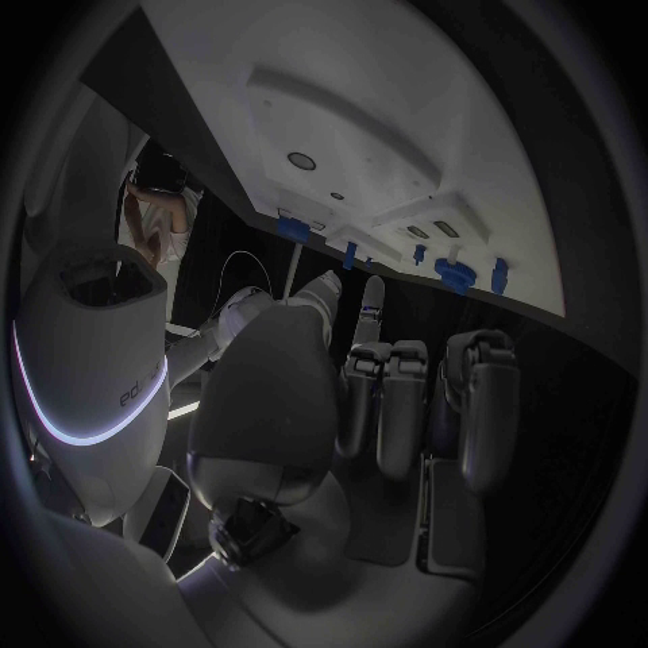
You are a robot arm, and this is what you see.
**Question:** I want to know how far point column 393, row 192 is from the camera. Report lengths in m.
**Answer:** 0.111 metres

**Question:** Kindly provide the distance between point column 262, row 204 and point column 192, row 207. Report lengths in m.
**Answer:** 0.962 metres

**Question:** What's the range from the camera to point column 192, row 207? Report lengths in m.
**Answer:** 0.823 metres

